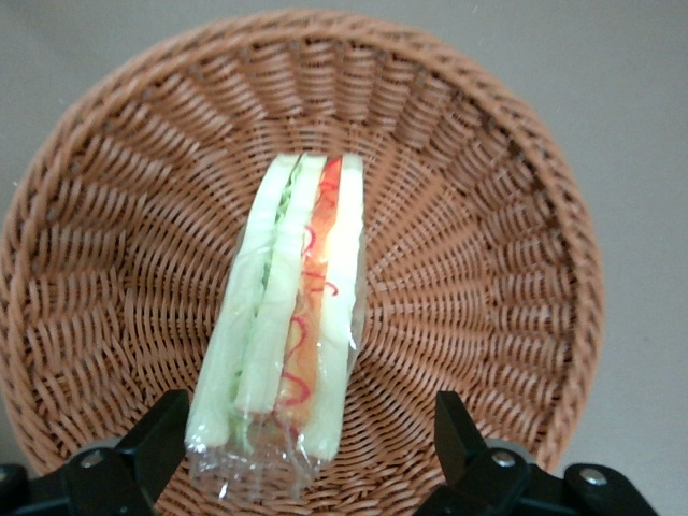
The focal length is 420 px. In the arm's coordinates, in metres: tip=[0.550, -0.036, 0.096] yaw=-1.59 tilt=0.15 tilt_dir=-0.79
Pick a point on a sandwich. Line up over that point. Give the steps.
Sandwich: pixel (290, 324)
Going straight down, the gripper lands at: (315, 397)
Error right in the image ≈ -0.009 m
Error up in the image ≈ 0.032 m
Image right, in the arm's axes = (cos(yaw), sin(yaw)) = (cos(-1.59), sin(-1.59)) = (-0.019, -1.000)
Image up, in the arm's axes = (-sin(yaw), cos(yaw)) = (1.000, -0.019)
Move = error right · image right + error up · image up = -0.009 · (-0.019, -1.000) + 0.032 · (1.000, -0.019) = (0.032, 0.008) m
Target = tip + move = (0.550, -0.036) + (0.032, 0.008) = (0.582, -0.028) m
Length of the move = √(0.032² + 0.008²) = 0.033 m
Already lined up (within 0.02 m)? 0.033 ≥ 0.02, so no
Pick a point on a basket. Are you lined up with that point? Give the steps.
Basket: pixel (484, 268)
Going straight down, the gripper lands at: (315, 397)
Error right in the image ≈ 0.104 m
Error up in the image ≈ 0.043 m
Image right, in the arm's axes = (cos(yaw), sin(yaw)) = (cos(-1.59), sin(-1.59)) = (-0.019, -1.000)
Image up, in the arm's axes = (-sin(yaw), cos(yaw)) = (1.000, -0.019)
Move = error right · image right + error up · image up = 0.104 · (-0.019, -1.000) + 0.043 · (1.000, -0.019) = (0.041, -0.105) m
Target = tip + move = (0.550, -0.036) + (0.041, -0.105) = (0.591, -0.141) m
Length of the move = √(0.041² + (-0.105)²) = 0.113 m
Lined up (within 0.02 m)? 0.113 ≥ 0.02, so no
